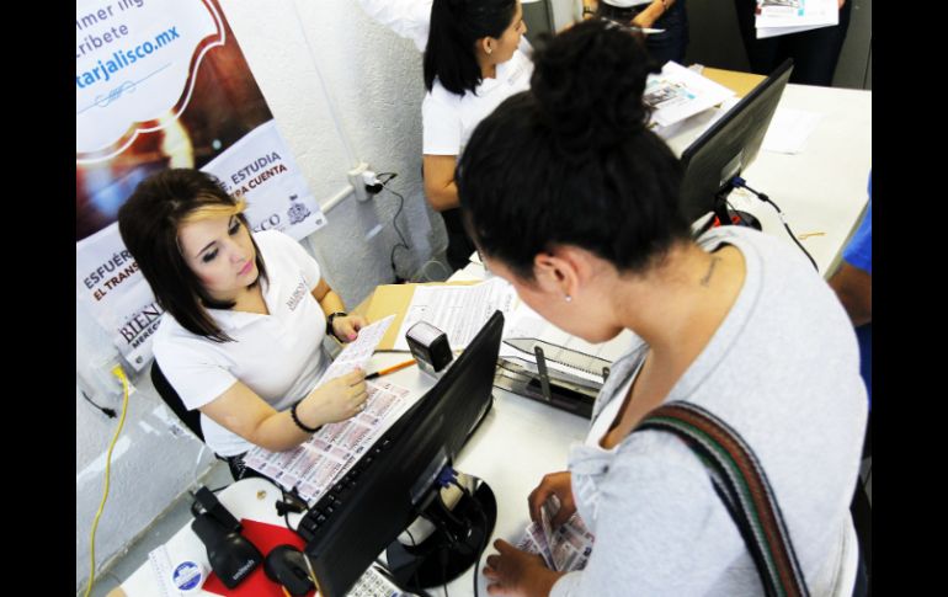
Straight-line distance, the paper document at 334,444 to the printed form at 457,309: 0.38 meters.
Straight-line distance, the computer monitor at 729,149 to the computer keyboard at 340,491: 0.92 meters.
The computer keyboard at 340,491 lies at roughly 1.02 meters from the camera.
